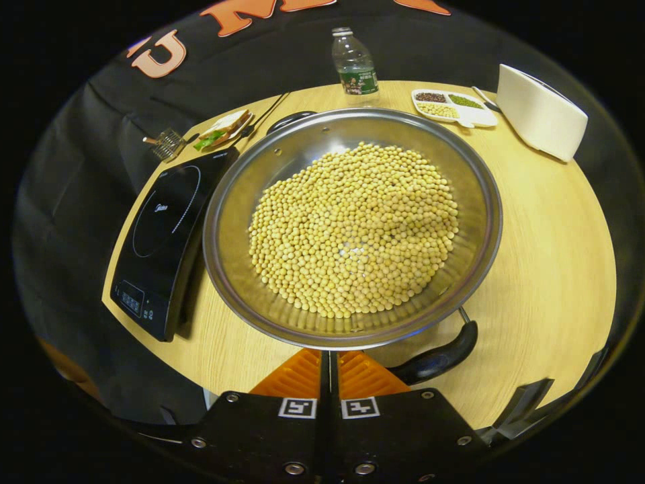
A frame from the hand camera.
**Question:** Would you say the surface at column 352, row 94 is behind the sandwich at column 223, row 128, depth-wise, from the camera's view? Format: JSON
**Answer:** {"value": false}

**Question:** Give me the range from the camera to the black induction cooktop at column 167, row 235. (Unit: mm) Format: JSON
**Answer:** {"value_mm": 272}

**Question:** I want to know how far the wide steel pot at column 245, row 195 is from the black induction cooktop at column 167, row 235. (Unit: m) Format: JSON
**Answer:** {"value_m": 0.162}

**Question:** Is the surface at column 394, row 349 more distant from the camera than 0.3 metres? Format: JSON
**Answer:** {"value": false}

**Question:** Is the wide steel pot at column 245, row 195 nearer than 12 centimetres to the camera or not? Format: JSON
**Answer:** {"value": false}

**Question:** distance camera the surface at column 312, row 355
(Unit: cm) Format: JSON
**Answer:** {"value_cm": 11.1}

